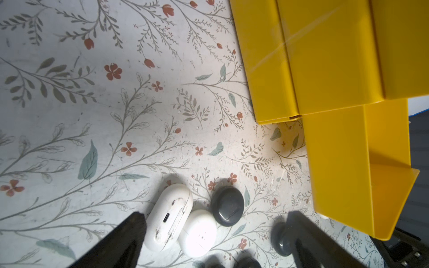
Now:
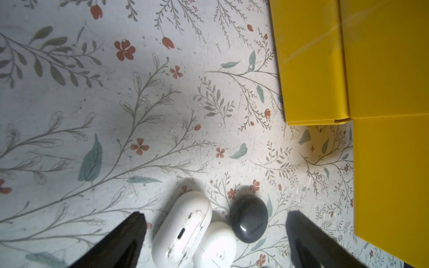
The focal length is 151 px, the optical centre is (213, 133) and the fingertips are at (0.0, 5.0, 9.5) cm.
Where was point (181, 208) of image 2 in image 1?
[165, 197]
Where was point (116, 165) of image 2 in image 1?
[109, 165]
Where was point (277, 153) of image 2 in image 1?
[251, 149]
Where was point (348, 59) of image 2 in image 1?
[292, 69]
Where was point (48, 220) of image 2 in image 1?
[54, 212]
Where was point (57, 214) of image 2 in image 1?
[61, 207]
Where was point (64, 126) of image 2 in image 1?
[65, 135]
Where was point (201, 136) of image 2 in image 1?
[182, 137]
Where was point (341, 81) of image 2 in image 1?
[290, 86]
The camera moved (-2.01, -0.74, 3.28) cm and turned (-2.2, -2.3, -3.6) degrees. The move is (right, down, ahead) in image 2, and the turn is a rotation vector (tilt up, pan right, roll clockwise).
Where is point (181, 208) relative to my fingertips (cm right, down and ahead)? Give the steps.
In image 1: (165, 197)
Lens distortion: small
With the camera's turn undone = (165, 197) rotated by (2.2, 2.3, 3.6) degrees = (169, 187)
Shift in y = 187 − 208 = -21 px
Pixels from centre = 187 − 133 = 54 px
Depth = (focal length × move down − pixels from centre × move ahead) ÷ shift = (151 × (-0.74) − 54 × 3.28) ÷ (-21) = (-111.74 − 177.12) ÷ (-21) = -288.86 ÷ (-21) = 13.8 cm
Right of the camera ≈ -3.0 cm
Down from the camera ≈ 6.5 cm
From the fingertips = (right, down, depth) − fingertips = (-3.0, 6.5, 13.8) − (0.0, 5.0, 9.5) = (-3.0, 1.5, 4.3) cm
Between the fingers? no
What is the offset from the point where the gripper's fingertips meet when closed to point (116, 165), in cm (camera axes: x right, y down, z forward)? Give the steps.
In image 1: (109, 165)
Lens distortion: small
With the camera's turn undone = (109, 165) rotated by (2.2, 2.3, 3.6) degrees = (117, 152)
Shift in y = 152 − 165 = -13 px
Pixels from centre = 152 − 133 = 19 px
Depth = (focal length × move down − pixels from centre × move ahead) ÷ shift = (151 × (-0.74) − 19 × 3.28) ÷ (-13) = (-111.74 − 62.32) ÷ (-13) = -174.06 ÷ (-13) = 13.4 cm
Right of the camera ≈ -8.7 cm
Down from the camera ≈ 2.7 cm
From the fingertips = (right, down, depth) − fingertips = (-8.7, 2.7, 13.4) − (0.0, 5.0, 9.5) = (-8.7, -2.3, 3.9) cm
Between the fingers? no
